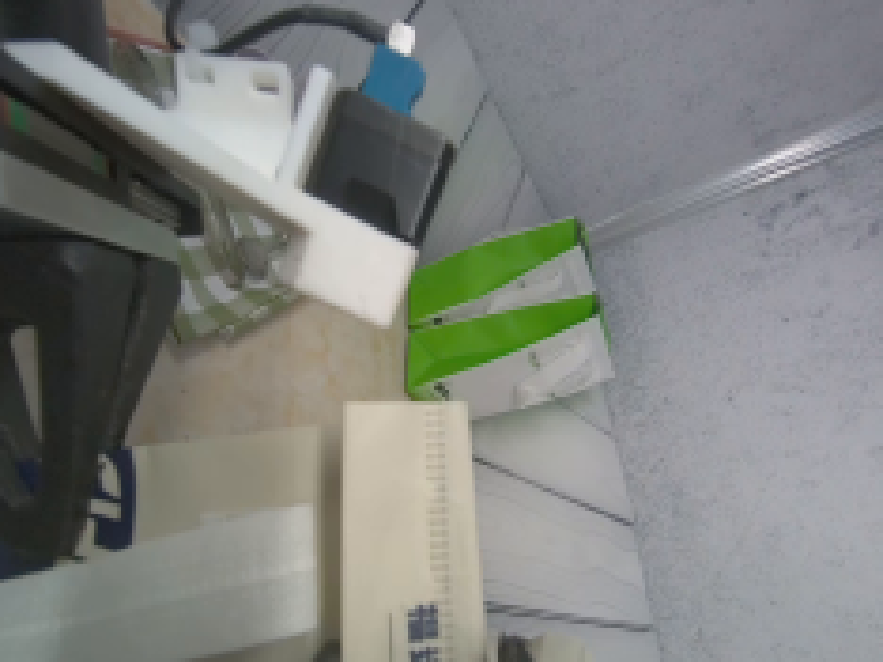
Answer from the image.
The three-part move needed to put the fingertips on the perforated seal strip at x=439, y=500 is 2 mm to the right, 28 mm up and 10 mm forward.
